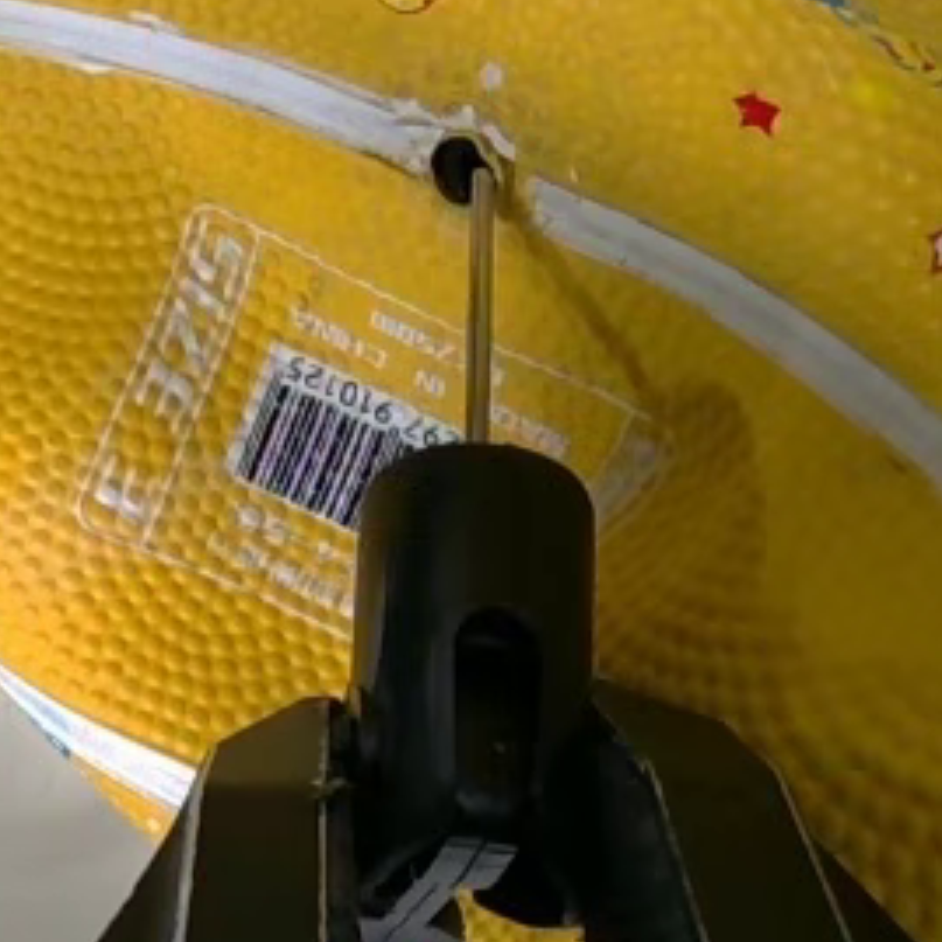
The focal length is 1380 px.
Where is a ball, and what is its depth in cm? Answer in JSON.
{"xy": [845, 520], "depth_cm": 9.8}
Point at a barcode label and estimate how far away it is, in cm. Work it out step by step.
Location: (341, 411)
Edges: (303, 509), (364, 387)
Span in the image = √((364 - 303)² + (509 - 387)²) = 136 px
Real span ≈ 1.3 cm
Depth = focal length · real span / span in the image = 1380 · 1.3 / 136 = 13.2 cm
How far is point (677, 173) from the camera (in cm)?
10.3
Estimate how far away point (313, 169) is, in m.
0.123
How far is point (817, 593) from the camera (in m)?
0.099
